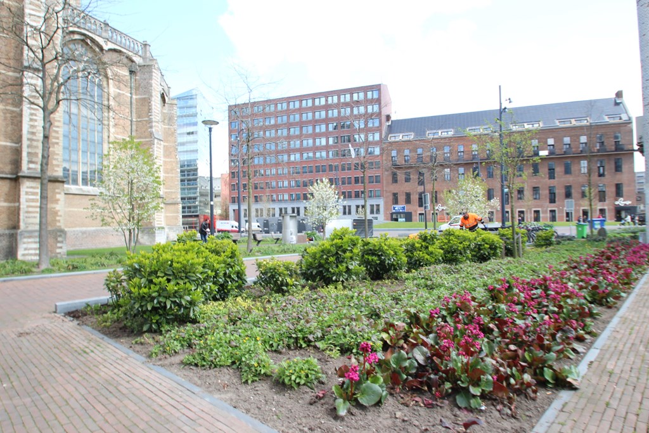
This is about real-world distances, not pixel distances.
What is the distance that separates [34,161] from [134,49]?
15.2 m

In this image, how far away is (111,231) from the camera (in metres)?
24.9

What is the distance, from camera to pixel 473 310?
16.2 feet

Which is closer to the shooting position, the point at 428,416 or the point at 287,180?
the point at 428,416

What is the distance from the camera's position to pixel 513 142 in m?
14.9

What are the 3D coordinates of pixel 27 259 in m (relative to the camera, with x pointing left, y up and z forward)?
(12.43, -1.80, 16.55)

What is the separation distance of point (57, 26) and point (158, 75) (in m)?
15.0

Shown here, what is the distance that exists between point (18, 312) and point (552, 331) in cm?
878

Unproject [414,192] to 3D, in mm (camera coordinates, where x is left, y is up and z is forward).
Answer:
(-15093, 4025, 66062)

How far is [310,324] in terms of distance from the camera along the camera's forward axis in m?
4.93

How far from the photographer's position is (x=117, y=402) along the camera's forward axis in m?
3.49

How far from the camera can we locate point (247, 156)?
61.5 feet

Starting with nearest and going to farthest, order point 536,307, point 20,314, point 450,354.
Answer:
point 450,354 → point 536,307 → point 20,314

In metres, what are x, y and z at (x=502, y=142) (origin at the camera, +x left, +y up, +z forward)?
(-6.41, 2.64, 14.20)

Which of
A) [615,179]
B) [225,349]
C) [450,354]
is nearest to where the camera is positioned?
[450,354]

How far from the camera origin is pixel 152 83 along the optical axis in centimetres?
2762

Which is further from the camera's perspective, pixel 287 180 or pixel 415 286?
pixel 287 180

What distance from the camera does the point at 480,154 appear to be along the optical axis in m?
61.4

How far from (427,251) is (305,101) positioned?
68.3m

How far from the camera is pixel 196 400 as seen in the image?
346 cm

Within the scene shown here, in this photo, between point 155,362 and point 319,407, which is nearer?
point 319,407

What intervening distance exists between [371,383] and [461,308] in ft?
7.50

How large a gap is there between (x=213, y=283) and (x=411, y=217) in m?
61.9
